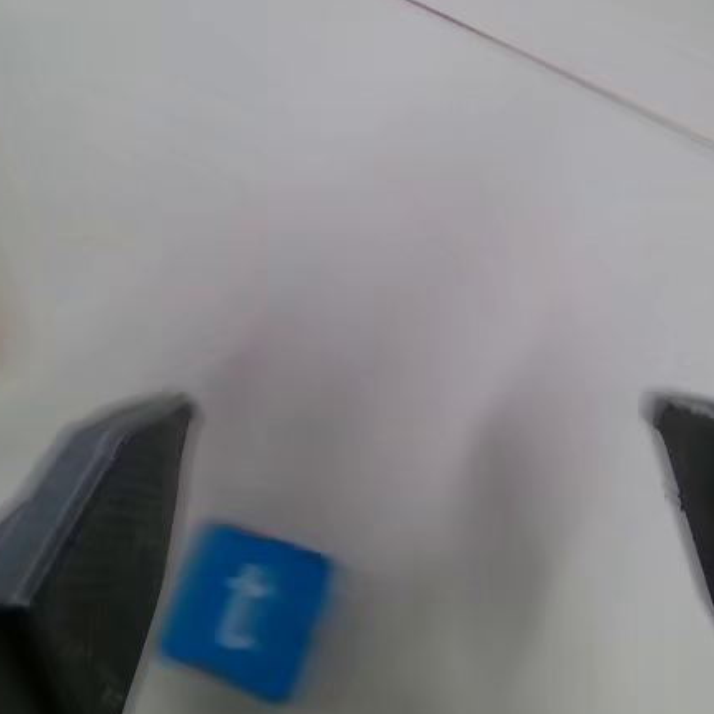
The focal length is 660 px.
What's the actual width across the blue block in meters? Return JSON.
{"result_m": 0.028}
